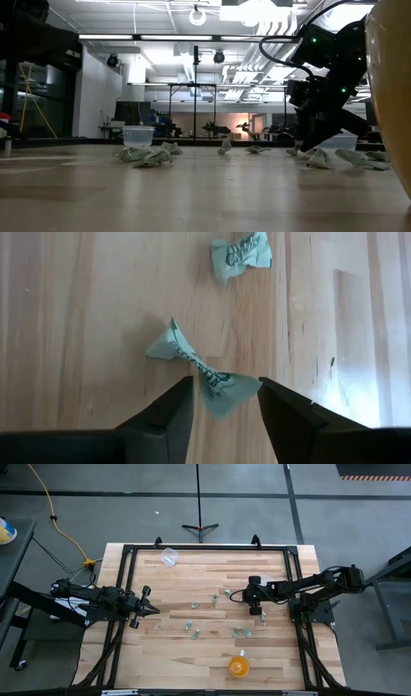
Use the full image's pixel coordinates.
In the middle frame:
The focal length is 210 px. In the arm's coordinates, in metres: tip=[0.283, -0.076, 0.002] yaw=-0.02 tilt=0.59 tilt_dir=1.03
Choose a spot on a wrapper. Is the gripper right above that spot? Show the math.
Wrapper: pixel (205, 371)
Going straight down, the gripper lands at: (230, 383)
Error right in the image ≈ -0.014 m
Error up in the image ≈ 0.007 m
Image right, in the arm's axes = (cos(yaw), sin(yaw)) = (cos(-0.02), sin(-0.02)) = (1.000, -0.020)
Image up, in the arm's axes = (-sin(yaw), cos(yaw)) = (0.020, 1.000)
Move = error right × image right + error up × image up = -0.014 × (1.000, -0.020) + 0.007 × (0.020, 1.000) = (-0.014, 0.007) m
Goal = tip + move = (0.283, -0.076) + (-0.014, 0.007) = (0.269, -0.069) m
Distance to move = √((-0.014)² + 0.007²) = 0.016 m
Lined up (within 0.02 m)? 0.016 < 0.02, so yes
